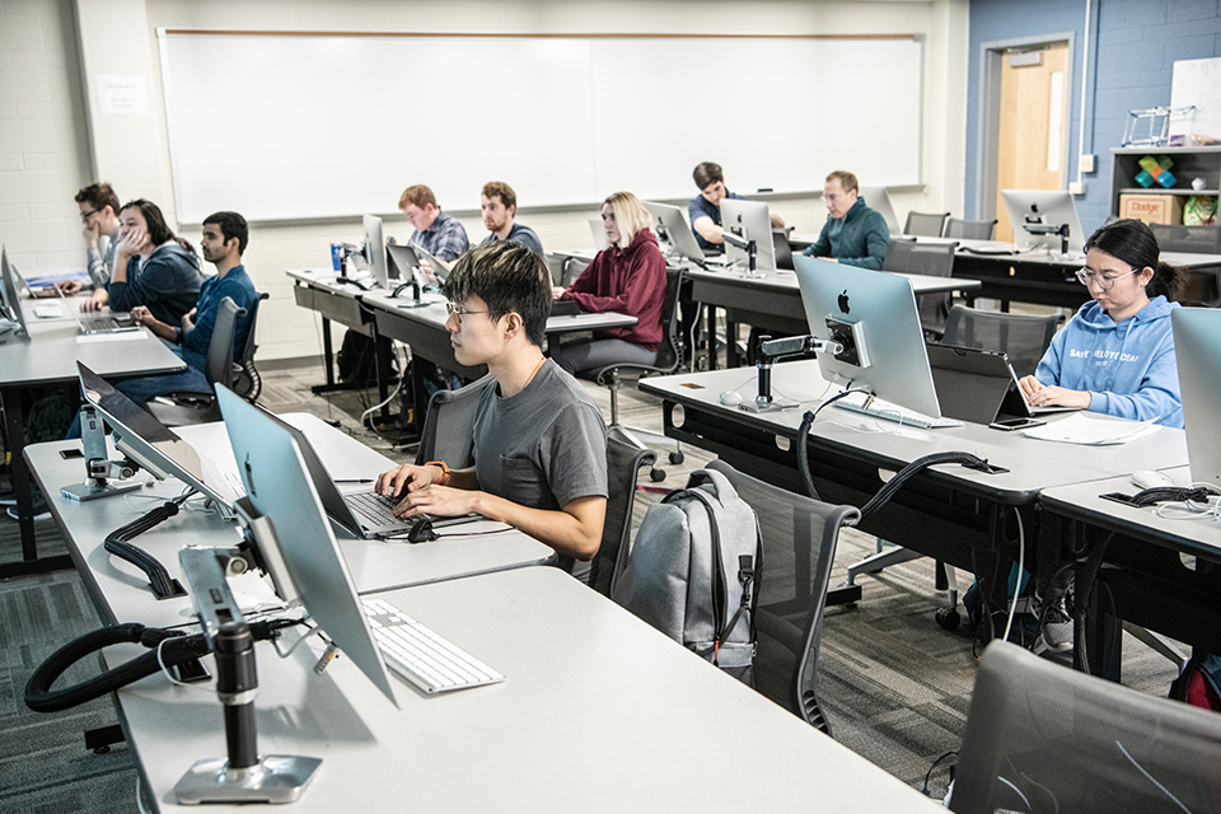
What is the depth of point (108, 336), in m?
4.637
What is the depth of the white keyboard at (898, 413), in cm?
298.2
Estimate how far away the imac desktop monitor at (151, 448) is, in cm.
223.6
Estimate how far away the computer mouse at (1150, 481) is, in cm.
229.7
